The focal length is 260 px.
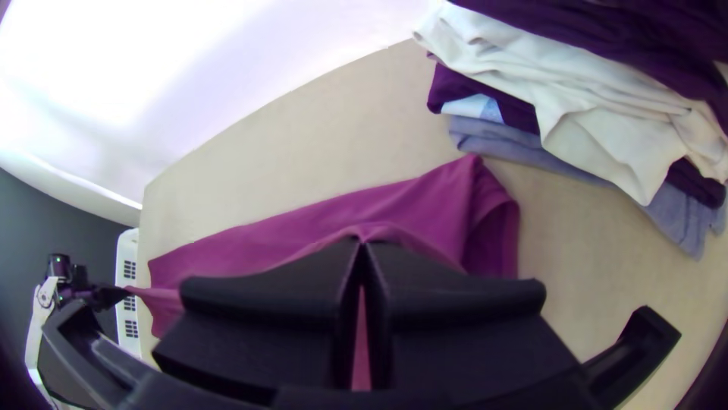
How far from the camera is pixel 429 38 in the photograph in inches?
6.38

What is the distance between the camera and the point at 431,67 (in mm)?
259

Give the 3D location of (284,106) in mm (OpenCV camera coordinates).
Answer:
(-114, -96, 353)

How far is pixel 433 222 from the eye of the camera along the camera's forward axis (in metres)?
0.186

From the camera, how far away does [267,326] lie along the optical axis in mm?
37

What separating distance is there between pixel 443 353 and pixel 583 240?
7.59 inches

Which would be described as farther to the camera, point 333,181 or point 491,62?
point 333,181

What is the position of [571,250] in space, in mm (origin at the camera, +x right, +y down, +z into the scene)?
(158, 58, 146)

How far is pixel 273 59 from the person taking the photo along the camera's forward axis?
34.6cm

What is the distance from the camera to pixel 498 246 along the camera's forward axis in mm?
167

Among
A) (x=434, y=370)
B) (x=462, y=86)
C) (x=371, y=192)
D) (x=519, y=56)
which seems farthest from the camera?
(x=371, y=192)

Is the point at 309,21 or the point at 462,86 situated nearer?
the point at 462,86

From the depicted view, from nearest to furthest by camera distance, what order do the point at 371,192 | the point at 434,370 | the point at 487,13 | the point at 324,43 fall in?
the point at 434,370 < the point at 487,13 < the point at 371,192 < the point at 324,43

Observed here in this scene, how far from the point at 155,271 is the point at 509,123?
66.6 centimetres

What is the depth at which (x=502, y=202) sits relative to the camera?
0.566 ft

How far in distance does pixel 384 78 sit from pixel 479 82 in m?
0.130

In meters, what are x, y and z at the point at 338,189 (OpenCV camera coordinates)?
(-0.026, 0.015, 0.262)

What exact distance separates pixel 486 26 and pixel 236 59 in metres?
0.358

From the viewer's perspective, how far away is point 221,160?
39.2 centimetres

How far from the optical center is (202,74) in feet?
1.165

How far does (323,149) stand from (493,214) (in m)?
0.191

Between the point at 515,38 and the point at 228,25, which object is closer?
the point at 515,38

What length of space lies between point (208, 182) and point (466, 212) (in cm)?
40.8
